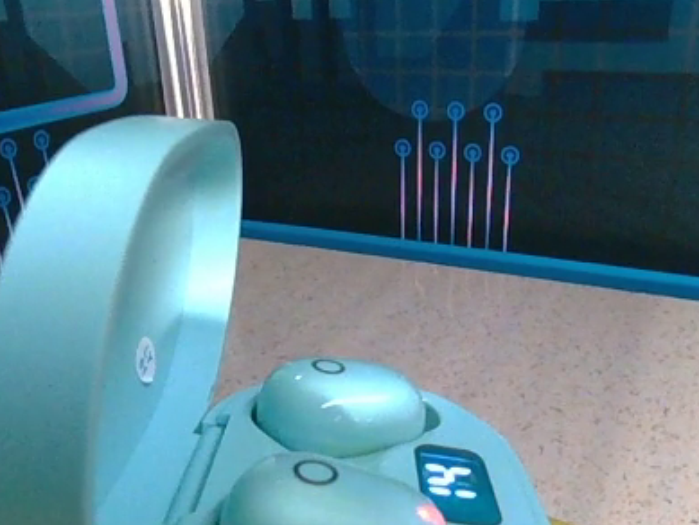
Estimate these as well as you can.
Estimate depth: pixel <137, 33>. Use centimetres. ~74.1 centimetres.
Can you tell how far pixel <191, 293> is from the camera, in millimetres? ~94 millimetres.
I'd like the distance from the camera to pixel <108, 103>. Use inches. ~28.4 inches.
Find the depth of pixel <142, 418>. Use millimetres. ~76 millimetres.
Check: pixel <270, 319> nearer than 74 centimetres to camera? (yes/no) Yes.
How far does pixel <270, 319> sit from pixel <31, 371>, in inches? ~20.5 inches.
